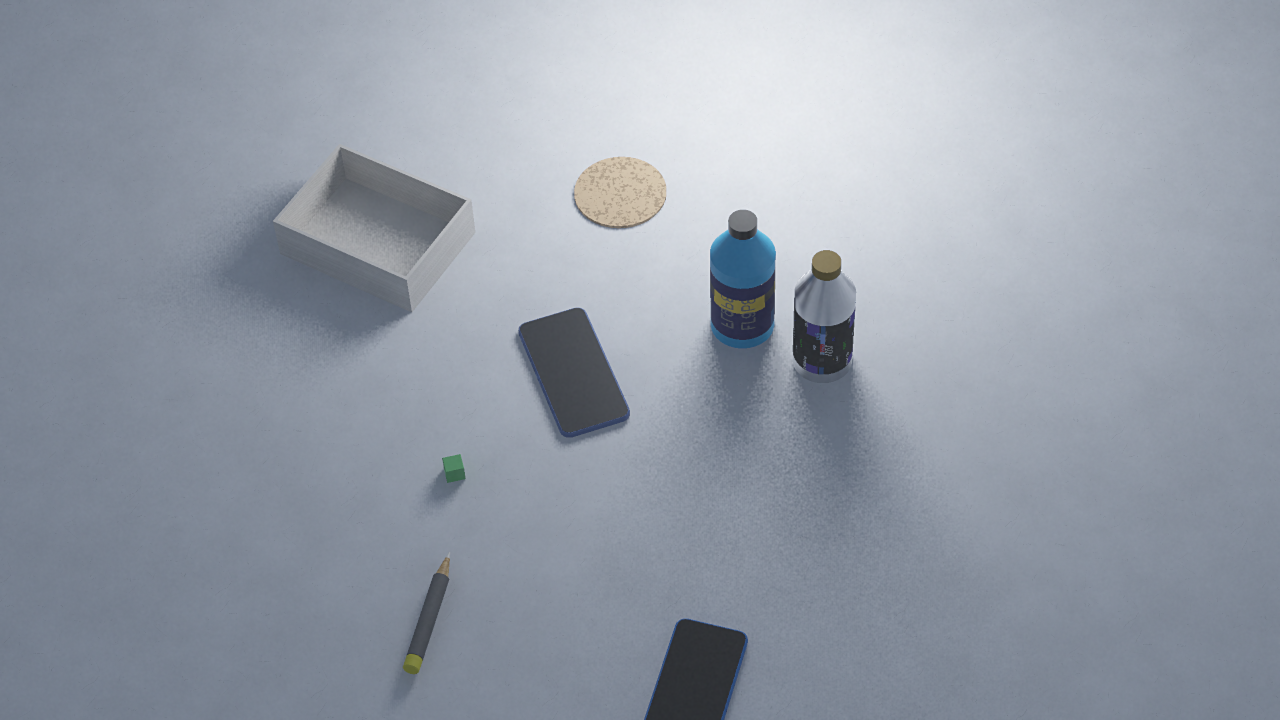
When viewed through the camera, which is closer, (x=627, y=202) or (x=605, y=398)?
(x=605, y=398)

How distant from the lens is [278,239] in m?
2.734

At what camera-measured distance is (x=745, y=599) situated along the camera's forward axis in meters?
2.464

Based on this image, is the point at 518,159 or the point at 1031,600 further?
the point at 518,159

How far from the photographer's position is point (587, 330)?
2.666m

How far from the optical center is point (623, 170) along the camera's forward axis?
9.219 feet

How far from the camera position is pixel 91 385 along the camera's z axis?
8.699ft

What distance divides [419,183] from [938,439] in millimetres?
638

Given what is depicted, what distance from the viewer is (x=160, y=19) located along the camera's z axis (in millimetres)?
2985

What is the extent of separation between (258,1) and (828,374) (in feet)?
2.890

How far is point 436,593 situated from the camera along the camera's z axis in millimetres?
2460

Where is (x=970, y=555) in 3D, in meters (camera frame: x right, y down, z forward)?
(0.329, 0.194, 2.488)

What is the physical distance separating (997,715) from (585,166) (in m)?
0.817

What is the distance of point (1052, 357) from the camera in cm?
263.6

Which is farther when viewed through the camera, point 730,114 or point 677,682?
point 730,114

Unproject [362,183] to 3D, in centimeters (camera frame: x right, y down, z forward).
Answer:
(-31.1, -19.8, 280.6)

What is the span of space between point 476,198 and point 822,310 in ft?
1.545
